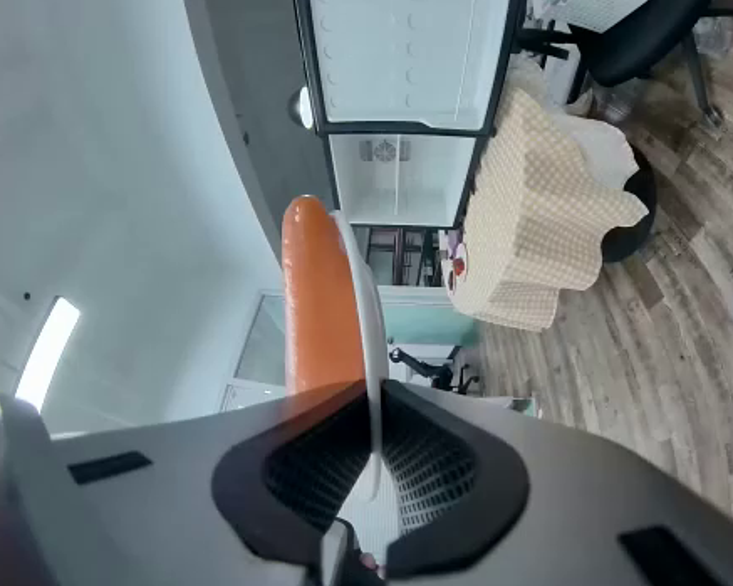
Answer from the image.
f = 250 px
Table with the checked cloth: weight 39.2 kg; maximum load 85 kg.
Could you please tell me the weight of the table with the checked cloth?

It weighs 39.2 kg.

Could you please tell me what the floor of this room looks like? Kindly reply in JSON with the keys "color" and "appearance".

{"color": "greyish brown", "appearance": "wood-look planks"}

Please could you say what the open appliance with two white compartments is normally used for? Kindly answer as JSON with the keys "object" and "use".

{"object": "refrigerator", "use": "keeping food and drinks cold"}

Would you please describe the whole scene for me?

The view is turned sideways and shows a gripper holding a white dish, with a long orange object beside it. Behind it are an open, empty-looking refrigerator and a table covered with a beige checked cloth. Black chairs, a wood-look floor and a bright ceiling light can also be seen in the room.

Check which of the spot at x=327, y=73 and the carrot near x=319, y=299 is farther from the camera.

the spot at x=327, y=73

